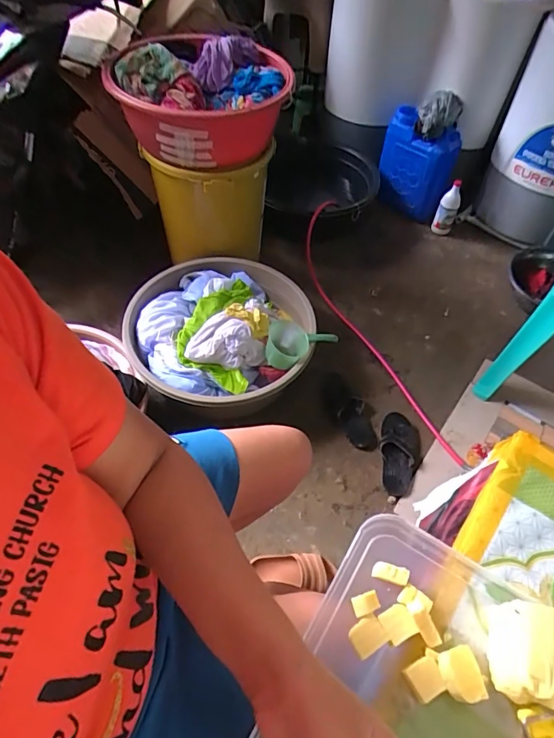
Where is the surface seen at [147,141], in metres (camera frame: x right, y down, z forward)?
(-0.402, -0.708, 1.383)

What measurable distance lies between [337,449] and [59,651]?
121.2 centimetres

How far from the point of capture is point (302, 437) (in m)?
0.747

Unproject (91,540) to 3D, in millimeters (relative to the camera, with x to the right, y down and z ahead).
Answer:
(-113, 104, 270)

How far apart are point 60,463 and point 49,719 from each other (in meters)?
0.135

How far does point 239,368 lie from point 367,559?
0.960 m

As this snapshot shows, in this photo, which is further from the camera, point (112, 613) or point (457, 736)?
point (457, 736)

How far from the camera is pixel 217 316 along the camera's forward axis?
1.417 m

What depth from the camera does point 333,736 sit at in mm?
276

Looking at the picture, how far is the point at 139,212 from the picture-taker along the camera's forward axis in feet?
5.786

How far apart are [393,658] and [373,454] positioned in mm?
948

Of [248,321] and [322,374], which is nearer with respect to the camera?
[248,321]

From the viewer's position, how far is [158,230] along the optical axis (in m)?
1.796

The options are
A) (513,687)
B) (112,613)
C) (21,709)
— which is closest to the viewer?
(21,709)

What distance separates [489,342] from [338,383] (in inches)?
25.33

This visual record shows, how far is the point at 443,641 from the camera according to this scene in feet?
1.563

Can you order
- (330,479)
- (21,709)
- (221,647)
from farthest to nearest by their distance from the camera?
1. (330,479)
2. (221,647)
3. (21,709)

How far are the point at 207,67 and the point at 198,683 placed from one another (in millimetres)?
1654

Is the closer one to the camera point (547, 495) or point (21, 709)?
point (21, 709)

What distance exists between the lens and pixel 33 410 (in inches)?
9.33

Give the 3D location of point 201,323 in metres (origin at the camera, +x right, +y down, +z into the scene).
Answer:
(-0.243, -0.147, 1.424)

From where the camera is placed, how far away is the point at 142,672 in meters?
0.364

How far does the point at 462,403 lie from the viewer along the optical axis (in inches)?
61.14
